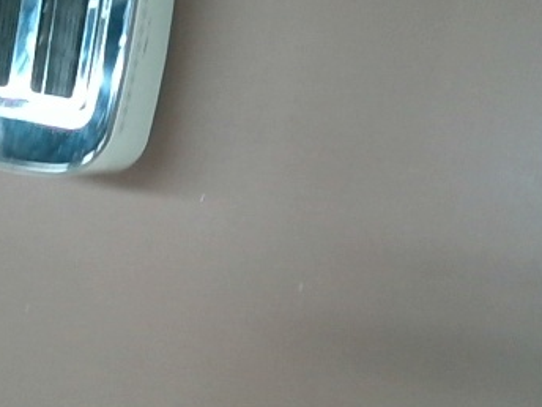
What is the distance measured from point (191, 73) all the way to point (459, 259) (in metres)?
0.34

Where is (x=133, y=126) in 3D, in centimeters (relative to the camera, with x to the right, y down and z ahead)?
(-12.3, -6.8, 54.1)

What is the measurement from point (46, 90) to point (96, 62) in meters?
0.05

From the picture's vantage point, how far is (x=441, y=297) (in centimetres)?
65.7

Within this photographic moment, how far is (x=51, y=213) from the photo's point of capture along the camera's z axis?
2.121 ft

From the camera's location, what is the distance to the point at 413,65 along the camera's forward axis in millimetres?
643

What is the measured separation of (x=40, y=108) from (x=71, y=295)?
0.857 feet

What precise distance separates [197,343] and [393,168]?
280 millimetres

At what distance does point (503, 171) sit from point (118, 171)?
40.3cm

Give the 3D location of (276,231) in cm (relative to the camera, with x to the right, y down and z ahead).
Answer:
(0.5, 3.0, 65.1)

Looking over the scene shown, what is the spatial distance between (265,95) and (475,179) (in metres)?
0.23

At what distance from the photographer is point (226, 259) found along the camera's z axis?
2.138 ft

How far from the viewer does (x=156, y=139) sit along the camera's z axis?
64.3 centimetres

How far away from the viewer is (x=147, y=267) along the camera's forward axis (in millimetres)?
651

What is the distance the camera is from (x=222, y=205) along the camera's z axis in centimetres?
64.8

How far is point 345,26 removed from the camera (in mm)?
640

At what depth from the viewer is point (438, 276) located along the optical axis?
65.6 centimetres

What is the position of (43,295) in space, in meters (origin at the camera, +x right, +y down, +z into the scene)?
(-0.250, 0.101, 0.651)
